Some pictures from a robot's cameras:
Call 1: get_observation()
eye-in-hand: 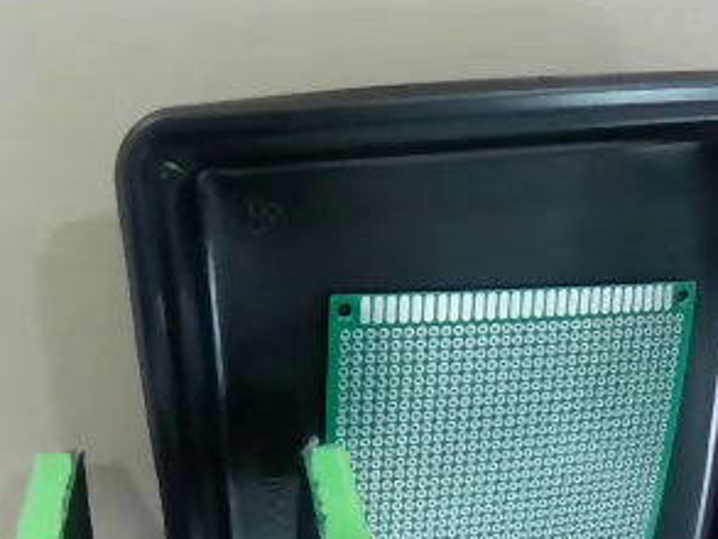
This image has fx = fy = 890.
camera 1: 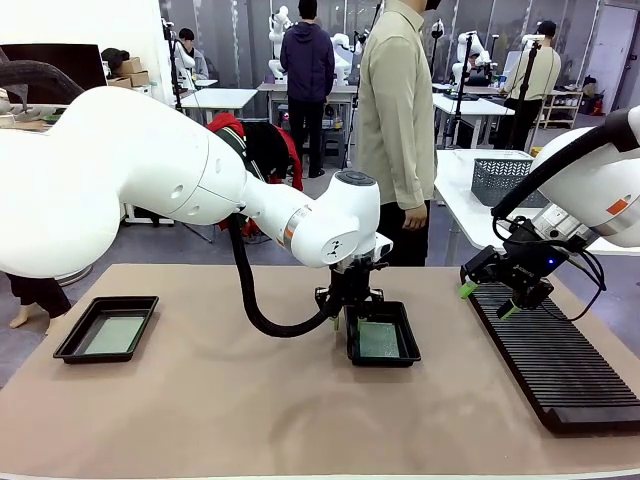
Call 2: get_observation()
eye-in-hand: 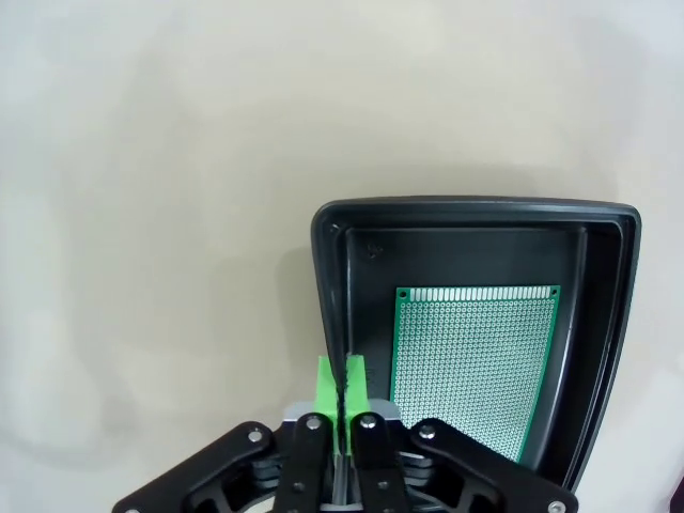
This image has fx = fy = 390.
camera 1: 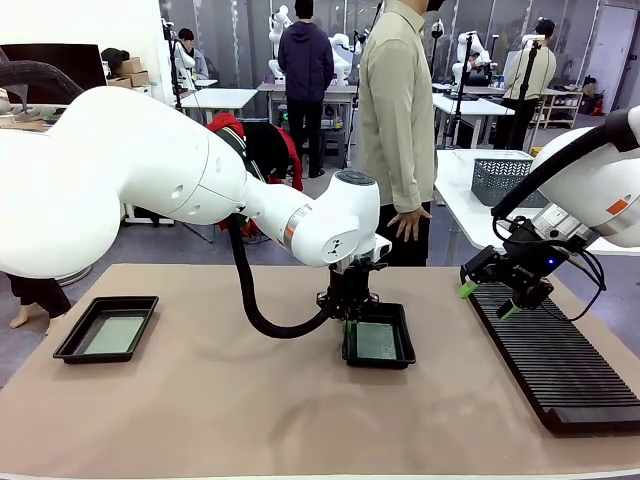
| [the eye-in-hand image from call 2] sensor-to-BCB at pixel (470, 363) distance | 17.0 centimeters |
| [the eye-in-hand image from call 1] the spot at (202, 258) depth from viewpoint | 15.4 centimeters |
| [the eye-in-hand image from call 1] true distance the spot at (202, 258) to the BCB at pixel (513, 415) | 7.3 centimeters |
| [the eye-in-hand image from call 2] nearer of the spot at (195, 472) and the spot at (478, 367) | the spot at (195, 472) |
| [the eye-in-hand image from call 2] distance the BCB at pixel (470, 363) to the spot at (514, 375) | 2.7 centimeters |
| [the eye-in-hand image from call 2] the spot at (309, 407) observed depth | 12.7 centimeters |
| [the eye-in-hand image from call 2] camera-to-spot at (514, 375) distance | 17.2 centimeters |
